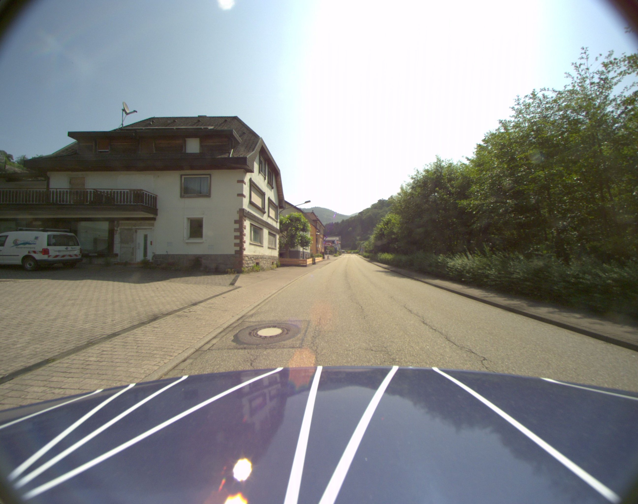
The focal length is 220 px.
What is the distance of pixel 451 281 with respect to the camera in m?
12.0

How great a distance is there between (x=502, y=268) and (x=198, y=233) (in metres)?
19.4

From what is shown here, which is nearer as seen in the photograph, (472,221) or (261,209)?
(472,221)

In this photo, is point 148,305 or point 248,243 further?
point 248,243

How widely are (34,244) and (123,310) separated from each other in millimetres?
9260

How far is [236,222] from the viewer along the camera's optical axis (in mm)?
13643

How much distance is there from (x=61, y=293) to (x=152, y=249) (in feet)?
24.5

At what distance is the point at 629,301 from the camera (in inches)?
189

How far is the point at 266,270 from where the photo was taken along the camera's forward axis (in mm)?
18397

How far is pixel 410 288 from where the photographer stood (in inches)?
448

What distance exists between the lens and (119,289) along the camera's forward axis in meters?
8.00

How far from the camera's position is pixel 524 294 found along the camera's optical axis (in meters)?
7.29

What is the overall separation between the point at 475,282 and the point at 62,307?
14130 millimetres

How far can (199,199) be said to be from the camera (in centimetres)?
1380

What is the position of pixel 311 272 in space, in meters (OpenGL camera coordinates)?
(-0.78, -1.60, -19.78)

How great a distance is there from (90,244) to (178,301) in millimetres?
12197

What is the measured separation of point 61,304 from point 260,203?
41.9 feet

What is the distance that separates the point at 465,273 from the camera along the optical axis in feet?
34.6

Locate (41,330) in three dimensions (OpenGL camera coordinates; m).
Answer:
(-5.33, -1.46, -4.29)

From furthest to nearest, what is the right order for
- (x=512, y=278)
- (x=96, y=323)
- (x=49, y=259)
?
(x=49, y=259) → (x=512, y=278) → (x=96, y=323)

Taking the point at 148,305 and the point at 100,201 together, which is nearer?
the point at 148,305

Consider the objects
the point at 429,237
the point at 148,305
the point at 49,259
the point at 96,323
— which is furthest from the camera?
the point at 429,237

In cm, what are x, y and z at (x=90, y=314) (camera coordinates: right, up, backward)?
(-551, -145, -537)
